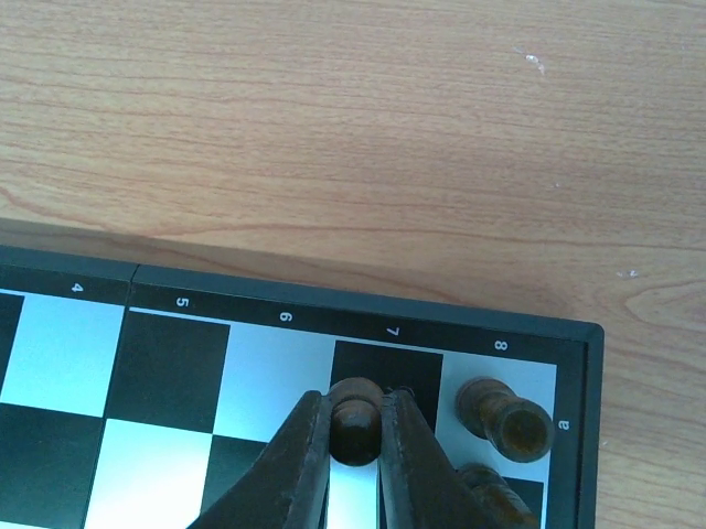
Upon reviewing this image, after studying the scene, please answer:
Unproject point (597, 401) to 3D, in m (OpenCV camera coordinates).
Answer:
(0.070, 0.040, 0.123)

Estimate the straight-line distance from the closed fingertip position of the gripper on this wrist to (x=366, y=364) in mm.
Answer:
31

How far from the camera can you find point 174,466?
0.402ft

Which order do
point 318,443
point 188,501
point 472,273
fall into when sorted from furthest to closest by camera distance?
point 472,273 > point 188,501 > point 318,443

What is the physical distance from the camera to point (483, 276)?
0.14m

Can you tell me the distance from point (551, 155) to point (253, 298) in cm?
11.2

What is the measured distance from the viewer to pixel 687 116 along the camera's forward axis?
151mm

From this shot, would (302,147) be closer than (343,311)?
No

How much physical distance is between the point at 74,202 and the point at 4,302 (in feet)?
0.13

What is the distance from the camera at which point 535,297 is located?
5.64 inches

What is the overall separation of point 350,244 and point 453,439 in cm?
6.9

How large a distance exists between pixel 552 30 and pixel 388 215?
9.2 cm

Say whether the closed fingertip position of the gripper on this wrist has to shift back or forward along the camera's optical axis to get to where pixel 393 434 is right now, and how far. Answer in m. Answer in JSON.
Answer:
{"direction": "back", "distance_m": 0.026}

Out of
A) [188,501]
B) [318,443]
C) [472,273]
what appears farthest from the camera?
[472,273]

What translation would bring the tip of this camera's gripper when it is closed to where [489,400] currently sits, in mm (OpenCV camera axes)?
(33, 0, 11)

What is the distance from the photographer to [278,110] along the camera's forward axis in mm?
154

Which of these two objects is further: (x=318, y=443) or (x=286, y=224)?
(x=286, y=224)

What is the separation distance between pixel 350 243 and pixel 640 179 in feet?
0.34

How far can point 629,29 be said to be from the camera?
0.511 feet

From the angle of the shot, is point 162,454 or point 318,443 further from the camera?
point 162,454

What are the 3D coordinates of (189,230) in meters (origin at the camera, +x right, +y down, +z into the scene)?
(-0.057, -0.011, 0.149)

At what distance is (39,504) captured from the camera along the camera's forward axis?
12.2 cm

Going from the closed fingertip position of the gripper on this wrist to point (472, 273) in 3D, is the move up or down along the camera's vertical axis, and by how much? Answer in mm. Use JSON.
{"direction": "up", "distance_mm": 30}

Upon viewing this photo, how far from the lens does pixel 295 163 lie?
15.2 cm

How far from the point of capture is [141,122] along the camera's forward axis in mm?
155

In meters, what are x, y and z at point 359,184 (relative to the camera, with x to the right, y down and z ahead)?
(0.002, -0.027, 0.150)

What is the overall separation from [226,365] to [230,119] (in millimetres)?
87
